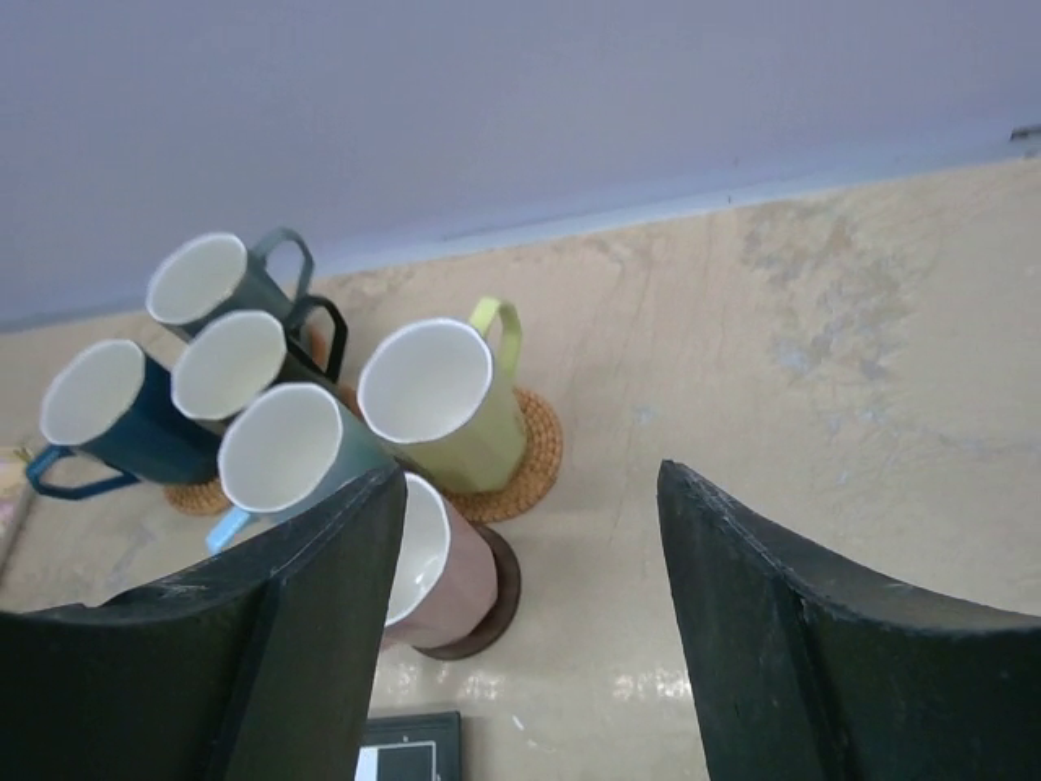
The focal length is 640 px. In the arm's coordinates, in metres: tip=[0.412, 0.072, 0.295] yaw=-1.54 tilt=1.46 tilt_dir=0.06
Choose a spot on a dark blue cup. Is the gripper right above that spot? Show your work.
Dark blue cup: pixel (109, 414)
Where the gripper would land: (665, 678)
Offset right in the picture ≈ -0.346 m
Offset up in the picture ≈ 0.165 m
Picture right, in the arm's axes = (cos(yaw), sin(yaw)) = (cos(-1.54), sin(-1.54)) = (0.031, -1.000)
Picture up, in the arm's axes = (-sin(yaw), cos(yaw)) = (1.000, 0.031)
Move = offset right × picture right + offset up × picture up = -0.346 × (0.031, -1.000) + 0.165 × (1.000, 0.031) = (0.154, 0.351) m
Target = tip + move = (0.412, 0.072) + (0.154, 0.351) = (0.566, 0.423) m
Length of the move = √(0.154² + 0.351²) = 0.383 m
Lined up (within 0.02 m)? 0.383 ≥ 0.02, so no
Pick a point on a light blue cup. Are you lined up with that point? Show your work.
Light blue cup: pixel (295, 446)
Where the gripper would land: (665, 678)
Offset right in the picture ≈ -0.200 m
Offset up in the picture ≈ 0.125 m
Picture right, in the arm's axes = (cos(yaw), sin(yaw)) = (cos(-1.54), sin(-1.54)) = (0.031, -1.000)
Picture up, in the arm's axes = (-sin(yaw), cos(yaw)) = (1.000, 0.031)
Move = offset right × picture right + offset up × picture up = -0.200 × (0.031, -1.000) + 0.125 × (1.000, 0.031) = (0.119, 0.204) m
Target = tip + move = (0.412, 0.072) + (0.119, 0.204) = (0.531, 0.276) m
Length of the move = √(0.119² + 0.204²) = 0.236 m
Lined up (within 0.02 m)? 0.236 ≥ 0.02, so no
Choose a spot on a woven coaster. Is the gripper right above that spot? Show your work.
Woven coaster: pixel (532, 480)
Where the gripper would land: (665, 678)
Offset right in the picture ≈ -0.075 m
Offset up in the picture ≈ 0.130 m
Picture right, in the arm's axes = (cos(yaw), sin(yaw)) = (cos(-1.54), sin(-1.54)) = (0.031, -1.000)
Picture up, in the arm's axes = (-sin(yaw), cos(yaw)) = (1.000, 0.031)
Move = offset right × picture right + offset up × picture up = -0.075 × (0.031, -1.000) + 0.130 × (1.000, 0.031) = (0.128, 0.079) m
Target = tip + move = (0.412, 0.072) + (0.128, 0.079) = (0.540, 0.151) m
Length of the move = √(0.128² + 0.079²) = 0.150 m
Lined up (within 0.02 m)? 0.150 ≥ 0.02, so no
